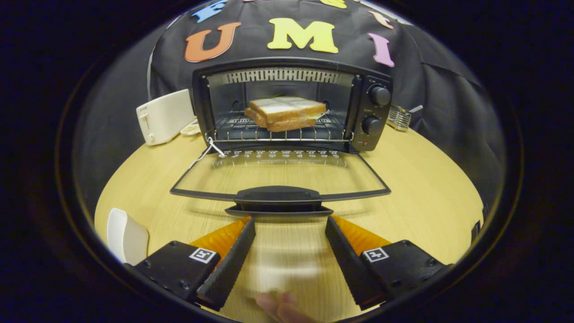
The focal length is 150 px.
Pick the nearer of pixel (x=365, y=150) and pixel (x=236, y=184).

pixel (x=236, y=184)

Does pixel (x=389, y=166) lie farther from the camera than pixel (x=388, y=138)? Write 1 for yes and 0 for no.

0

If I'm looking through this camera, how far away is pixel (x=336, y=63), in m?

0.144

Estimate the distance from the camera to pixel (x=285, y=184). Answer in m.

0.208

